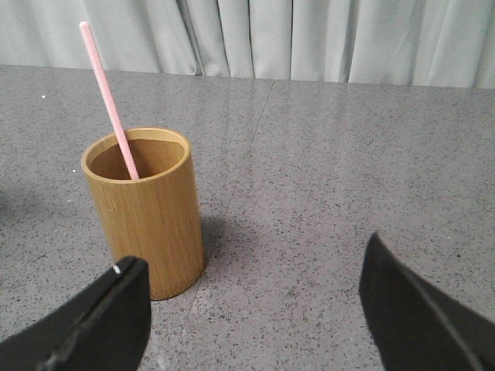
From the hand's current position, the cup is to the left.
Along where the gripper points, the separation between its tips and the cup is 15.7 centimeters.
